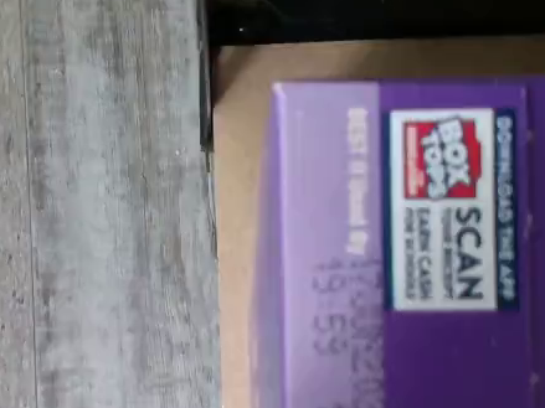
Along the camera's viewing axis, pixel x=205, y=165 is 14.5 inches out.
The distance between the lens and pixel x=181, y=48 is 14.6 inches.
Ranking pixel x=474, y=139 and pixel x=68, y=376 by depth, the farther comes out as pixel x=68, y=376.
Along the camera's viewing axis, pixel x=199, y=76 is 14.6 inches out.
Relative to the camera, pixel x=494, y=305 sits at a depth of 3.7 inches.
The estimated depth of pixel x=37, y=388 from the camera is 13.9 inches.
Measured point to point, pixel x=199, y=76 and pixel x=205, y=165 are 1.7 inches apart.
